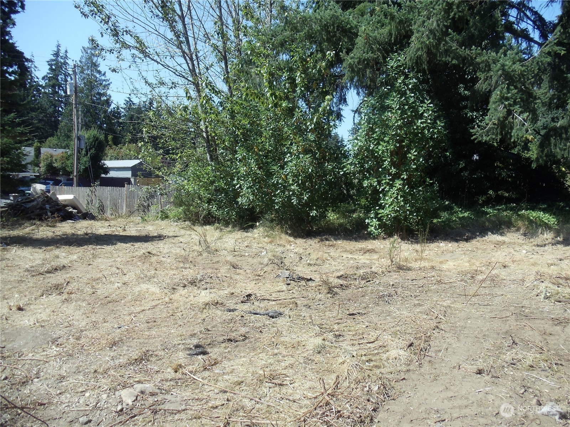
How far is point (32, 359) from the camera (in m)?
6.64
